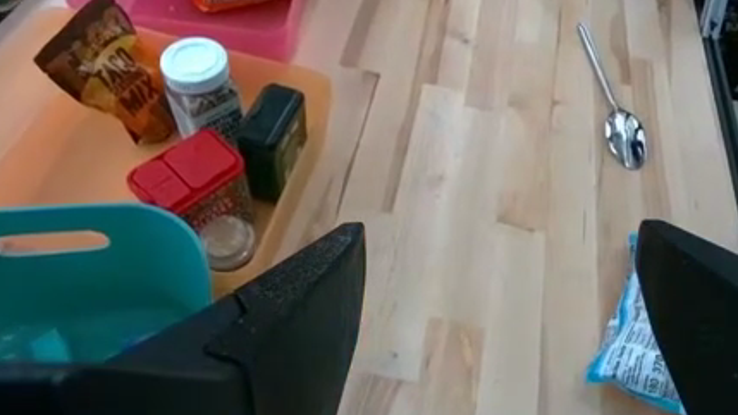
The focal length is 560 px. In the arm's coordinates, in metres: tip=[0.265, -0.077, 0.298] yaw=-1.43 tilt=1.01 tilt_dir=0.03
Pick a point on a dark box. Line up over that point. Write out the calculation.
Dark box: at (270, 140)
Where the gripper would land: below the image
Gap right in the image ≈ -0.103 m
Gap up in the image ≈ 0.189 m
Image right, in the arm's axes = (cos(yaw), sin(yaw)) = (cos(-1.43), sin(-1.43)) = (0.140, -0.990)
Image up, in the arm's axes = (-sin(yaw), cos(yaw)) = (0.990, 0.140)
Move = gap right × image right + gap up × image up = -0.103 × (0.140, -0.990) + 0.189 × (0.990, 0.140) = (0.173, 0.128) m
New position = tip + move = (0.265, -0.077) + (0.173, 0.128) = (0.438, 0.051) m
Distance to move = √(0.173² + 0.128²) = 0.215 m
Lined up before moving (within 0.02 m)? 0.215 ≥ 0.02, so no
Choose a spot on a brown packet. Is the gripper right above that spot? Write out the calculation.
Brown packet: at (107, 64)
Where the gripper would land: below the image
Gap right in the image ≈ -0.235 m
Gap up in the image ≈ 0.247 m
Image right, in the arm's axes = (cos(yaw), sin(yaw)) = (cos(-1.43), sin(-1.43)) = (0.140, -0.990)
Image up, in the arm's axes = (-sin(yaw), cos(yaw)) = (0.990, 0.140)
Move = gap right × image right + gap up × image up = -0.235 × (0.140, -0.990) + 0.247 × (0.990, 0.140) = (0.212, 0.267) m
New position = tip + move = (0.265, -0.077) + (0.212, 0.267) = (0.477, 0.190) m
Distance to move = √(0.212² + 0.267²) = 0.341 m
Lined up (within 0.02 m)? 0.341 ≥ 0.02, so no
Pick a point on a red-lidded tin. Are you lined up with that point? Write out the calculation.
Red-lidded tin: at (191, 183)
Where the gripper would land: below the image
Gap right in the image ≈ -0.146 m
Gap up in the image ≈ 0.150 m
Image right, in the arm's axes = (cos(yaw), sin(yaw)) = (cos(-1.43), sin(-1.43)) = (0.140, -0.990)
Image up, in the arm's axes = (-sin(yaw), cos(yaw)) = (0.990, 0.140)
Move = gap right × image right + gap up × image up = -0.146 × (0.140, -0.990) + 0.150 × (0.990, 0.140) = (0.128, 0.166) m
New position = tip + move = (0.265, -0.077) + (0.128, 0.166) = (0.393, 0.089) m
Distance to move = √(0.128² + 0.166²) = 0.210 m
Lined up (within 0.02 m)? 0.210 ≥ 0.02, so no
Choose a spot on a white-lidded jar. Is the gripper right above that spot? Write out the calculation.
White-lidded jar: at (198, 81)
Where the gripper would land: below the image
Gap right in the image ≈ -0.155 m
Gap up in the image ≈ 0.216 m
Image right, in the arm's axes = (cos(yaw), sin(yaw)) = (cos(-1.43), sin(-1.43)) = (0.140, -0.990)
Image up, in the arm's axes = (-sin(yaw), cos(yaw)) = (0.990, 0.140)
Move = gap right × image right + gap up × image up = -0.155 × (0.140, -0.990) + 0.216 × (0.990, 0.140) = (0.192, 0.184) m
New position = tip + move = (0.265, -0.077) + (0.192, 0.184) = (0.457, 0.107) m
Distance to move = √(0.192² + 0.184²) = 0.266 m
Lined up (within 0.02 m)? 0.266 ≥ 0.02, so no
